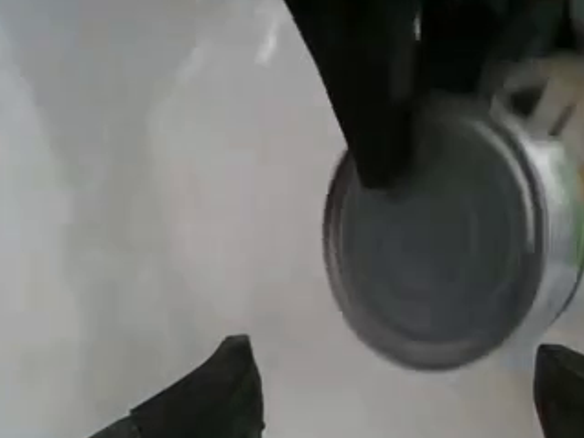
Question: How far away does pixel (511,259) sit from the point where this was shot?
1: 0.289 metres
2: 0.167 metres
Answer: 2

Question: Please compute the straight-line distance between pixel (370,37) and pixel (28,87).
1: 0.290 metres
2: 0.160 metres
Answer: 1

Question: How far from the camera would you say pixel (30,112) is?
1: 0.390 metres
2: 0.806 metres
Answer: 1

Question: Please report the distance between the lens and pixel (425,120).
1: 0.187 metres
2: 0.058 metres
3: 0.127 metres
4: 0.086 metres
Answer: 1

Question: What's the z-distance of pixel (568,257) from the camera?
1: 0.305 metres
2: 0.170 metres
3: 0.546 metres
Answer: 2

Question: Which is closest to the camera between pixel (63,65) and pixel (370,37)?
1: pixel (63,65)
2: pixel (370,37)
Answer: 2

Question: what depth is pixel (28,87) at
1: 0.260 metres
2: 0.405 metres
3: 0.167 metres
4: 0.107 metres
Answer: 2

